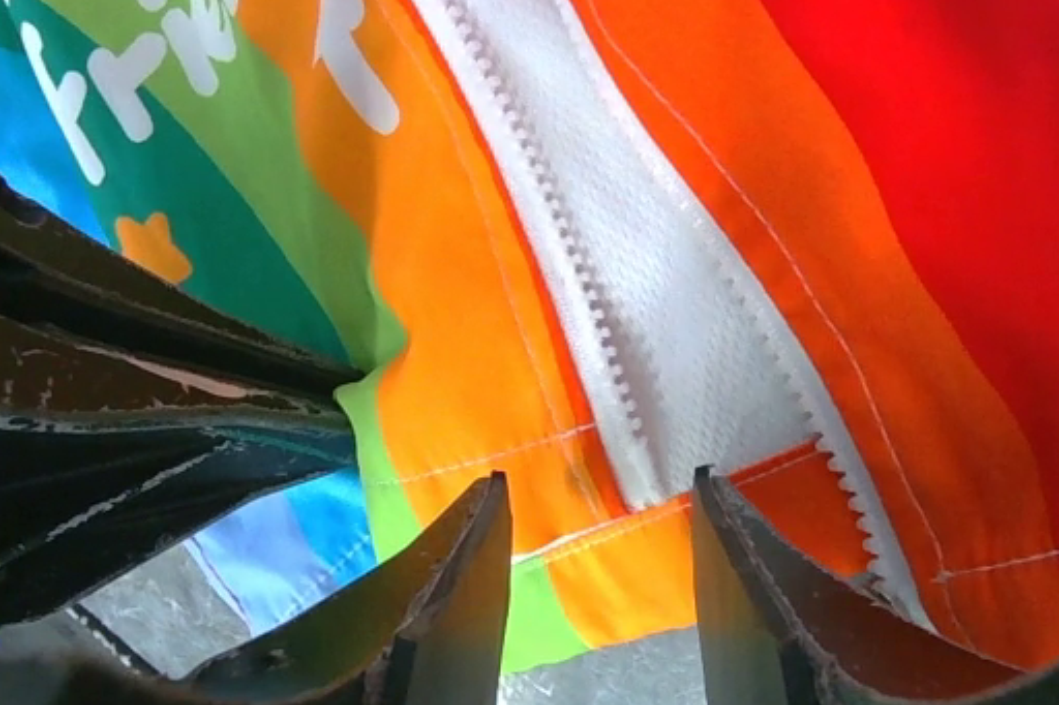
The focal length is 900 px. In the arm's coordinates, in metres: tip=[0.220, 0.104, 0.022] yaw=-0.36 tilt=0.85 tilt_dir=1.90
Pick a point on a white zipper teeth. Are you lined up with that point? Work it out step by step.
White zipper teeth: at (617, 406)
Where the gripper would land if it went straight down: (631, 478)
Offset right in the picture: about -0.003 m
Offset up in the picture: about 0.013 m
Picture right, in the arm's axes = (cos(yaw), sin(yaw)) = (cos(-0.36), sin(-0.36)) = (0.936, -0.352)
Picture up, in the arm's axes = (-sin(yaw), cos(yaw)) = (0.352, 0.936)
Move = offset right * picture right + offset up * picture up = -0.003 * (0.936, -0.352) + 0.013 * (0.352, 0.936) = (0.002, 0.013) m
Goal = tip + move = (0.220, 0.104) + (0.002, 0.013) = (0.222, 0.117) m
Length of the move = sqrt(0.002^2 + 0.013^2) = 0.013 m
Lined up (within 0.02 m)? 0.013 < 0.02, so yes
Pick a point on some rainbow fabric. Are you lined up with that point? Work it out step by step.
Rainbow fabric: at (940, 209)
Where the gripper would land if it went straight down: (631, 478)
Offset right in the picture: about 0.048 m
Offset up in the picture: about 0.048 m
Picture right, in the arm's axes = (cos(yaw), sin(yaw)) = (cos(-0.36), sin(-0.36)) = (0.936, -0.352)
Picture up, in the arm's axes = (-sin(yaw), cos(yaw)) = (0.352, 0.936)
Move = offset right * picture right + offset up * picture up = 0.048 * (0.936, -0.352) + 0.048 * (0.352, 0.936) = (0.062, 0.028) m
Goal = tip + move = (0.220, 0.104) + (0.062, 0.028) = (0.282, 0.132) m
Length of the move = sqrt(0.062^2 + 0.028^2) = 0.068 m
Lined up (within 0.02 m)? 0.068 >= 0.02, so no
